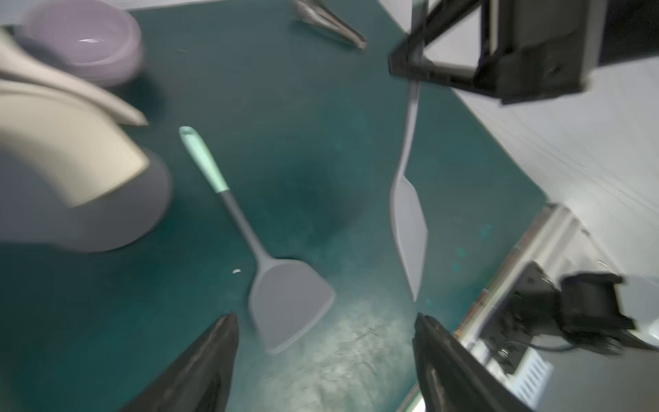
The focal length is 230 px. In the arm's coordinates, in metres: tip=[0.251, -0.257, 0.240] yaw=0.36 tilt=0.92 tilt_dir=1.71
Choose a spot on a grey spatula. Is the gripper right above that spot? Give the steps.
Grey spatula: pixel (291, 296)
Where the gripper would land: (278, 316)
Error right in the image ~ 0.016 m
Error up in the image ~ 0.020 m
Image right, in the arm's axes = (cos(yaw), sin(yaw)) = (cos(0.36), sin(0.36)) = (0.936, 0.352)
Image up, in the arm's axes = (-sin(yaw), cos(yaw)) = (-0.352, 0.936)
Move = error right * image right + error up * image up = 0.016 * (0.936, 0.352) + 0.020 * (-0.352, 0.936) = (0.008, 0.024) m
New position = tip + move = (0.251, -0.257) + (0.008, 0.024) = (0.259, -0.233) m
Distance to move = sqrt(0.008**2 + 0.024**2) = 0.025 m
Lined up (within 0.02 m)? 0.025 >= 0.02, so no
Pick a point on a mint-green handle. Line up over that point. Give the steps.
Mint-green handle: pixel (193, 142)
Where the gripper would land: (278, 316)
Error right in the image ~ -0.138 m
Error up in the image ~ 0.215 m
Image right, in the arm's axes = (cos(yaw), sin(yaw)) = (cos(0.36), sin(0.36)) = (0.936, 0.352)
Image up, in the arm's axes = (-sin(yaw), cos(yaw)) = (-0.352, 0.936)
Move = error right * image right + error up * image up = -0.138 * (0.936, 0.352) + 0.215 * (-0.352, 0.936) = (-0.205, 0.153) m
New position = tip + move = (0.251, -0.257) + (-0.205, 0.153) = (0.046, -0.104) m
Distance to move = sqrt((-0.205)**2 + 0.153**2) = 0.256 m
Already lined up (within 0.02 m)? 0.256 >= 0.02, so no
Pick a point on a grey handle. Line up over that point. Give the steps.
Grey handle: pixel (262, 256)
Where the gripper would land: (278, 316)
Error right in the image ~ -0.025 m
Error up in the image ~ 0.067 m
Image right, in the arm's axes = (cos(yaw), sin(yaw)) = (cos(0.36), sin(0.36)) = (0.936, 0.352)
Image up, in the arm's axes = (-sin(yaw), cos(yaw)) = (-0.352, 0.936)
Move = error right * image right + error up * image up = -0.025 * (0.936, 0.352) + 0.067 * (-0.352, 0.936) = (-0.047, 0.054) m
New position = tip + move = (0.251, -0.257) + (-0.047, 0.054) = (0.204, -0.203) m
Distance to move = sqrt((-0.047)**2 + 0.054**2) = 0.072 m
Already lined up (within 0.02 m)? 0.072 >= 0.02, so no
